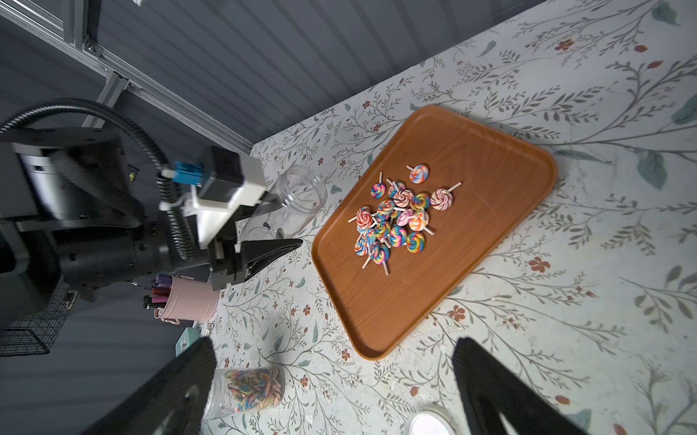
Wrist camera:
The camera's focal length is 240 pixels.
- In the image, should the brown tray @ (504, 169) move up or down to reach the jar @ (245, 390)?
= down
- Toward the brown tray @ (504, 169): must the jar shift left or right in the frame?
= right
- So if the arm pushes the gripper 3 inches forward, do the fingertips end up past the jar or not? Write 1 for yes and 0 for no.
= 0
